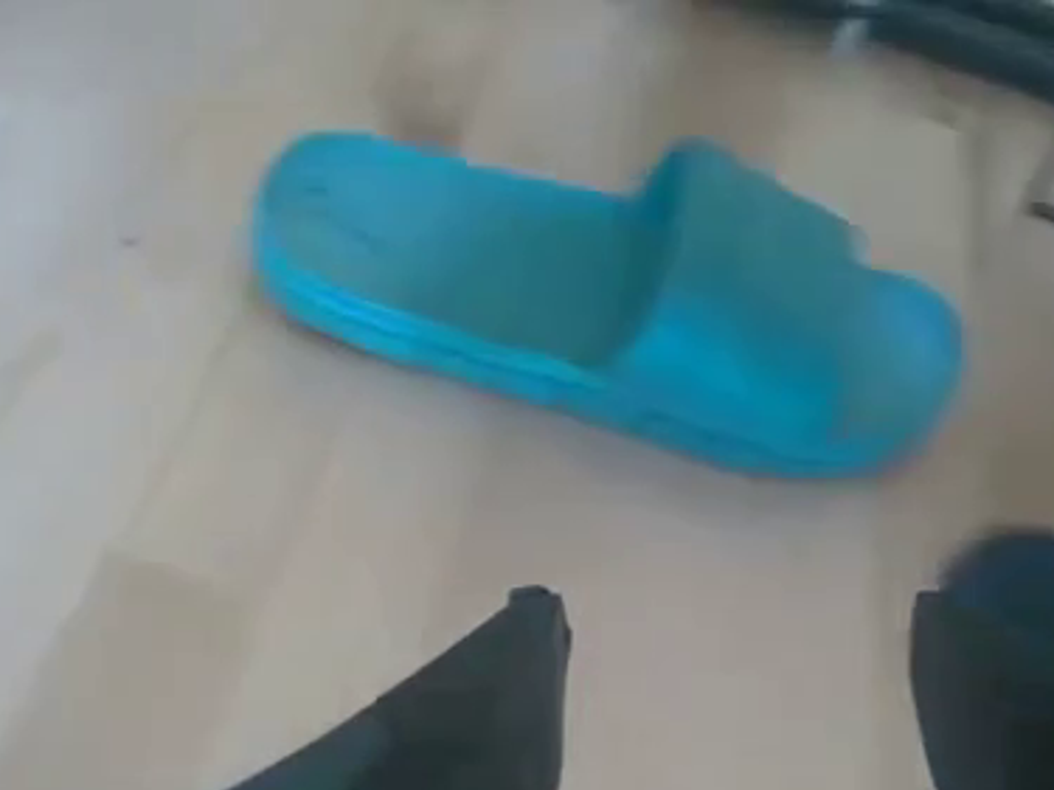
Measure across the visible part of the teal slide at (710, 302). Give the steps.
True size: about 26.1 cm
Endpoints: (275, 164), (953, 380)
Apparent size = sqrt((953 - 275)^2 + (380 - 164)^2) = 712 px
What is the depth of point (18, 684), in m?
0.24
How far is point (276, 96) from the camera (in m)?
0.38
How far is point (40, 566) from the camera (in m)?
0.26
